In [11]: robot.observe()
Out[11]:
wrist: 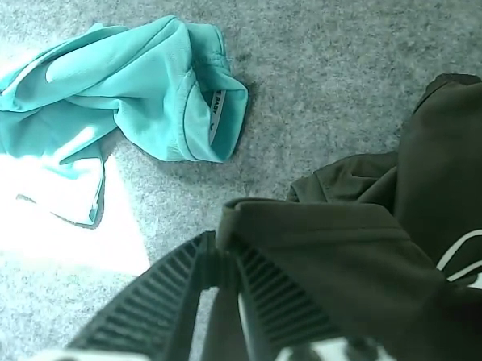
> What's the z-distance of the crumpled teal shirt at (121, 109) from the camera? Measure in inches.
about 10.2 inches
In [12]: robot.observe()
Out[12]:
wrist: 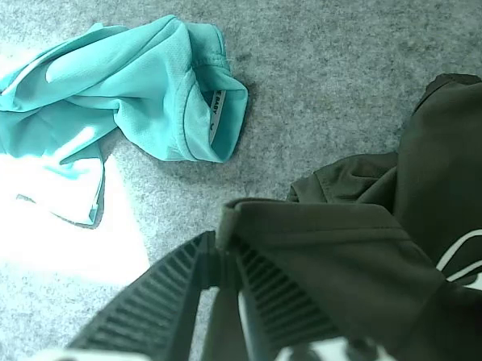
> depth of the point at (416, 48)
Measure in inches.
about 10.2 inches
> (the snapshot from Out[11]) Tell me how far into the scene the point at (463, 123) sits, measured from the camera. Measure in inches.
about 8.2 inches
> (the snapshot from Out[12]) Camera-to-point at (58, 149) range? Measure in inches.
about 10.7 inches
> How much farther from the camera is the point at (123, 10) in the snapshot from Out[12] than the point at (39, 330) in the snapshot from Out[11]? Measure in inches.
2.0 inches
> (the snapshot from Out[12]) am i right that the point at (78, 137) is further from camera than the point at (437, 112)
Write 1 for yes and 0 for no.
1
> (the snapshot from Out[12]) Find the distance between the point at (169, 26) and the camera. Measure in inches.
about 9.3 inches
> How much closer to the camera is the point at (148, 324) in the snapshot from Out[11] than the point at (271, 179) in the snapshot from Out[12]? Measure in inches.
6.7 inches
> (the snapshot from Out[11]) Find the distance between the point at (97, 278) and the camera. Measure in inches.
about 10.6 inches
